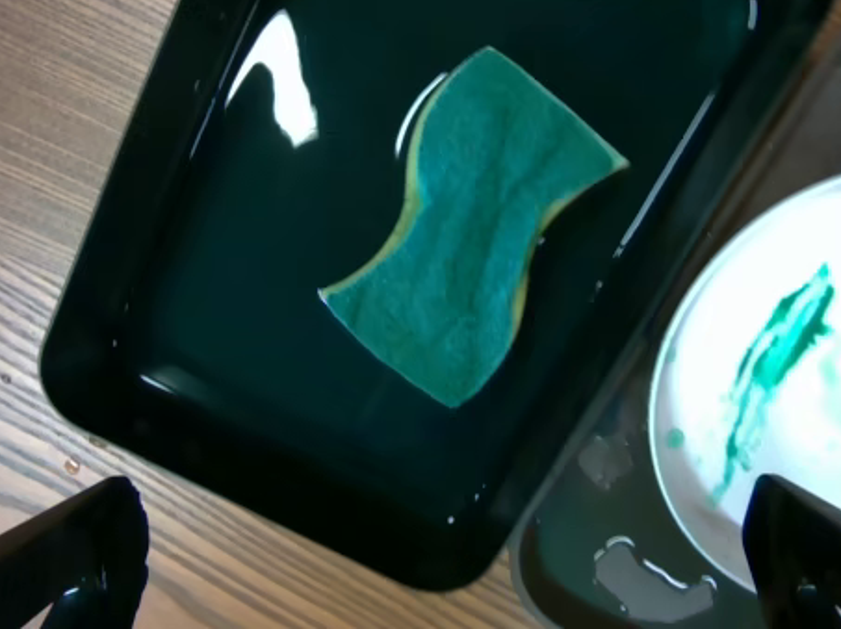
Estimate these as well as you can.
**To look directly at the black tray at [205, 366], should a person facing the camera head-on turn right or left?
(A) right (B) left**
A

**To centre the black tray at [205, 366], which direction would be counterproductive to pan, right or left?
(A) right (B) left**
A

